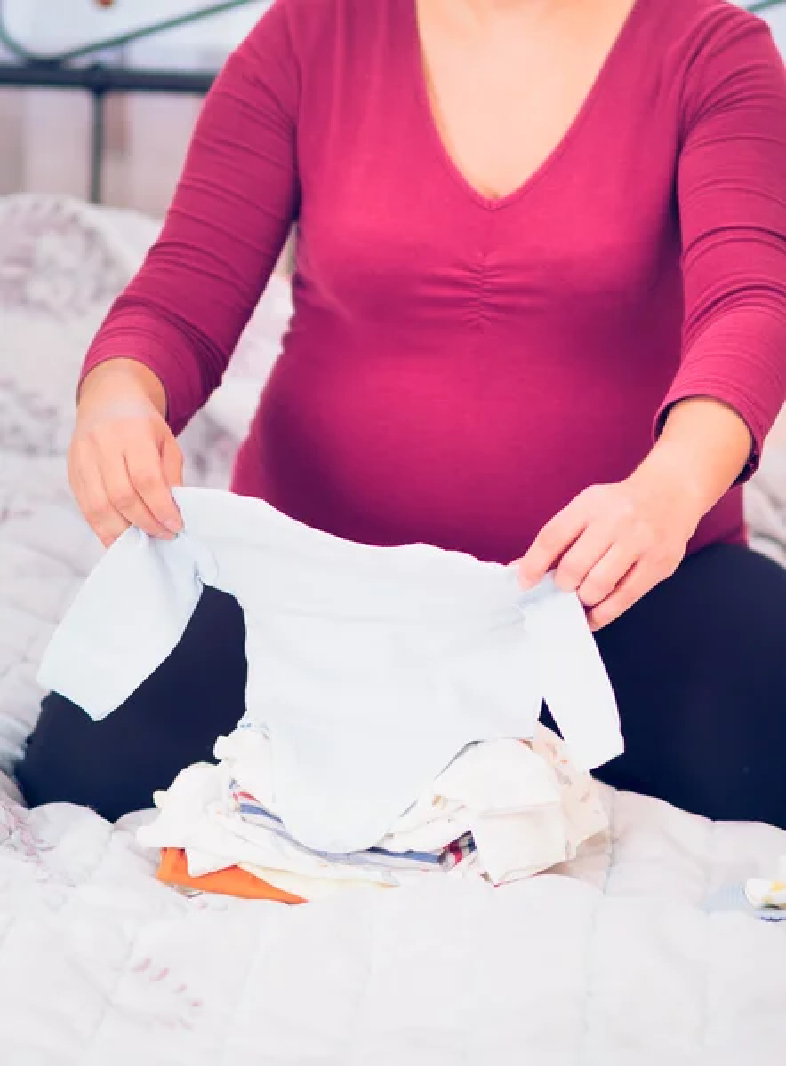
the white cloth at [344, 654] observed depth ... 5.0 ft
camera-to-surface at [546, 262] distance ... 5.7 ft
d(the surface at [669, 270], the surface at [505, 834]) ... 1.8 ft
measured depth of the pile of baby clothes ... 4.9 ft
camera depth of the orange garment ... 4.9 ft
distance camera to the surface at [669, 270] ... 5.8 ft
straight-line distance the pile of baby clothes at [427, 839] to the white cloth at [344, 654] ... 0.5 ft
